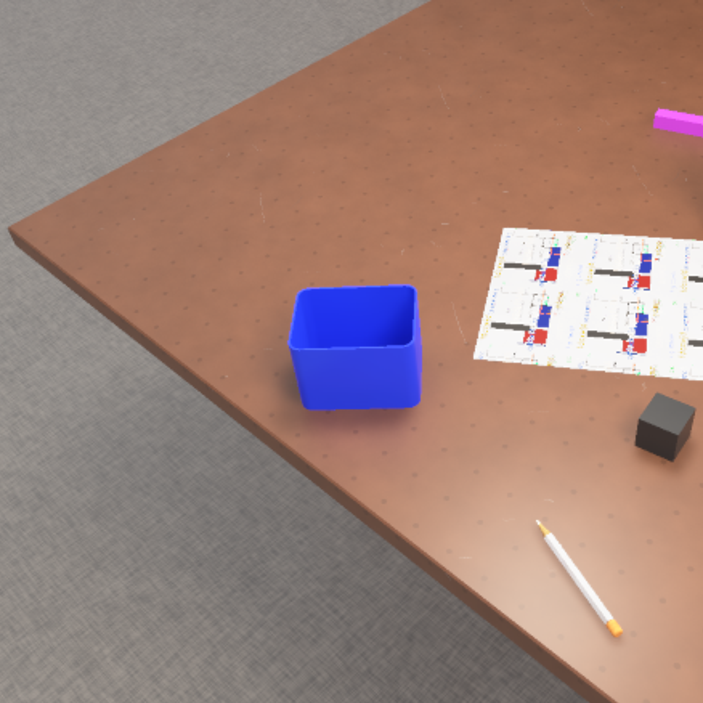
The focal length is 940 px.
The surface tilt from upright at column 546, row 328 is 90 deg.
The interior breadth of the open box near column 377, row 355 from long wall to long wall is 80 millimeters.
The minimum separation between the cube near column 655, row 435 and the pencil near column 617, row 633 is 120 millimeters.
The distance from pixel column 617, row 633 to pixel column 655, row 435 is 184 millimeters.
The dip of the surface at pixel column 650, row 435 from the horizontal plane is 90 deg.
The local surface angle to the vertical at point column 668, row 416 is 90 deg.
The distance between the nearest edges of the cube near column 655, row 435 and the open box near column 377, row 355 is 199 millimeters.
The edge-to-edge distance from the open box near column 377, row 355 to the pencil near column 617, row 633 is 170 millimeters.
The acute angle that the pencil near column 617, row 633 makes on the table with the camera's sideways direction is 67 deg.
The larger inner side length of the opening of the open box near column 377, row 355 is 109 millimeters.
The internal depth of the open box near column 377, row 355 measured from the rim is 77 millimeters.
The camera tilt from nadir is 46 deg.
